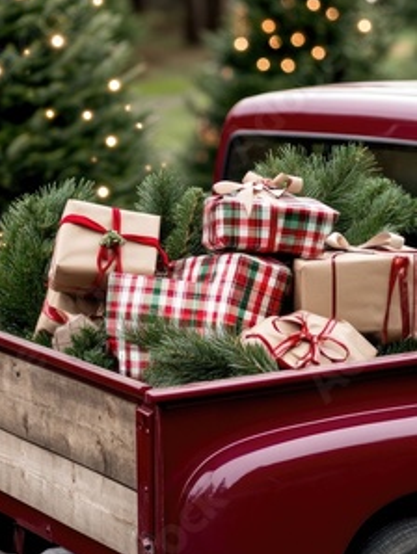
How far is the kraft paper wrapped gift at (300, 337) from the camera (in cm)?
382.8
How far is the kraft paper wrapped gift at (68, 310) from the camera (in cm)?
423.8
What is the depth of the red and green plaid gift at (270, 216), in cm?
404.3
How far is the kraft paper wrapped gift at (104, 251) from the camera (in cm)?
416.4
